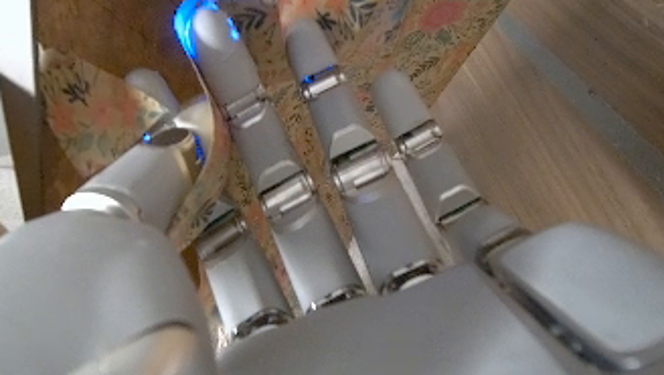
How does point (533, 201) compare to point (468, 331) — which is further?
point (533, 201)

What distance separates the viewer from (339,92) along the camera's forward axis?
0.123 m

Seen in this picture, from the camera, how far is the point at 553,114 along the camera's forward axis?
381mm

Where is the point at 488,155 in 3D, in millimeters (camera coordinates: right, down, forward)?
(167, -33, 515)

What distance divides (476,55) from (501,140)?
100mm

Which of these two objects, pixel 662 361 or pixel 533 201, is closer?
pixel 662 361

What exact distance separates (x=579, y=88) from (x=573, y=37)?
0.110ft

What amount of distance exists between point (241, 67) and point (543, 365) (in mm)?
90

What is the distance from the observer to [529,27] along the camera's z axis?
40.5 cm

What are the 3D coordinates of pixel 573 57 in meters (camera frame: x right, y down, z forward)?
(0.170, -0.086, 0.346)

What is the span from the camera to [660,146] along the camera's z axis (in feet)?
0.906

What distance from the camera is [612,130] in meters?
0.314

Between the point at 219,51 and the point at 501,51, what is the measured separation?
1.318 feet

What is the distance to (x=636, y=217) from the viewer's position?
30.2 cm

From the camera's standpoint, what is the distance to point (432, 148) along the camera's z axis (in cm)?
12.2

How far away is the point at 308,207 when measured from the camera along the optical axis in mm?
107

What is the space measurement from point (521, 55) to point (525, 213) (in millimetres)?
132

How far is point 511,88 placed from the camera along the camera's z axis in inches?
17.58

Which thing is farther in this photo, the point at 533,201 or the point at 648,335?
the point at 533,201

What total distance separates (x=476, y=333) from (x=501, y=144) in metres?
0.444

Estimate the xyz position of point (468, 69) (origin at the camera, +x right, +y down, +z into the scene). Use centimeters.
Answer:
(15.4, -12.6, 54.5)
